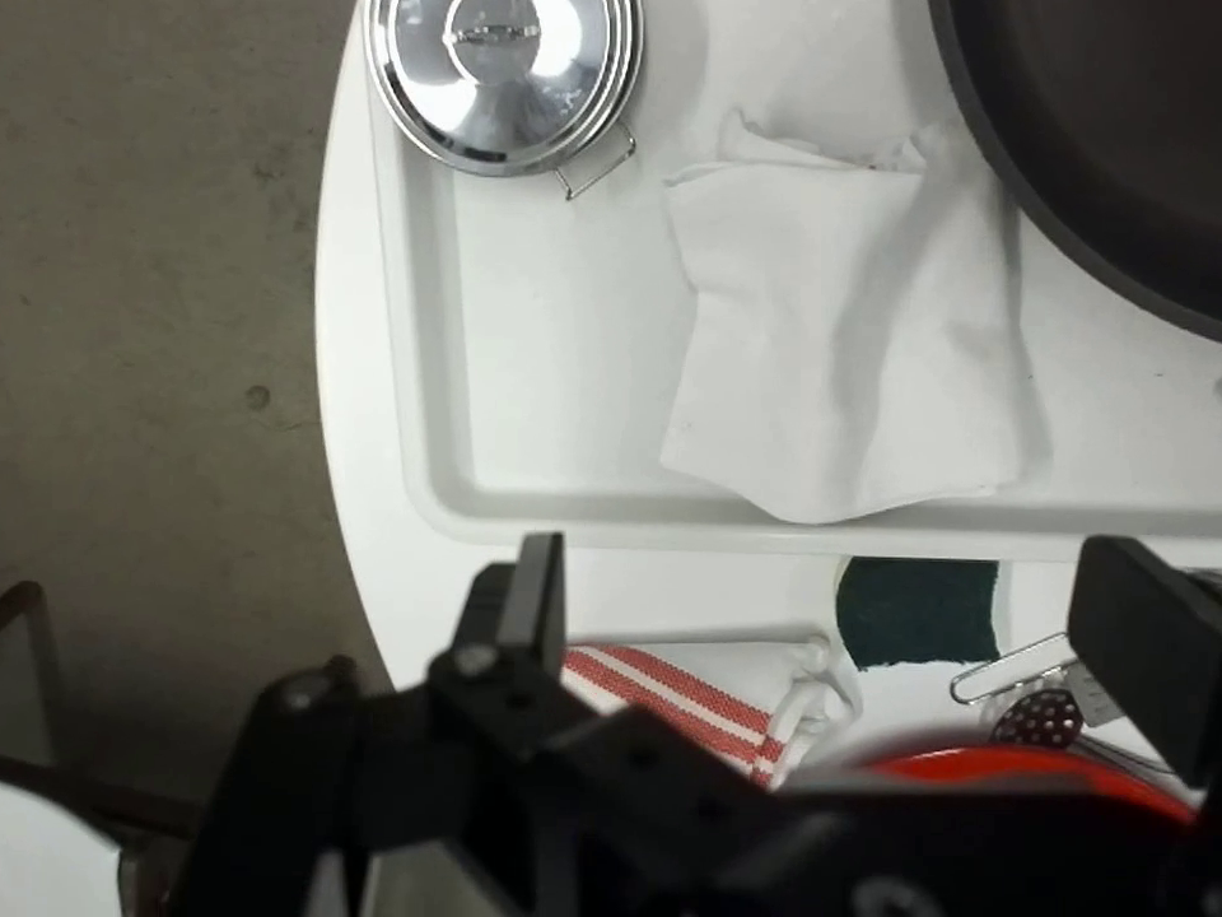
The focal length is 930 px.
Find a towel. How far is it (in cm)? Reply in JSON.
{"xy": [856, 399], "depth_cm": 37.1}
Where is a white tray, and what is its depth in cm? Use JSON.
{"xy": [539, 288], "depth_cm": 41.3}
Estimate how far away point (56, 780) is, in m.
1.061
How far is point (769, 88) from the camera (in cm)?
37.3
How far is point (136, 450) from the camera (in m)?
1.334
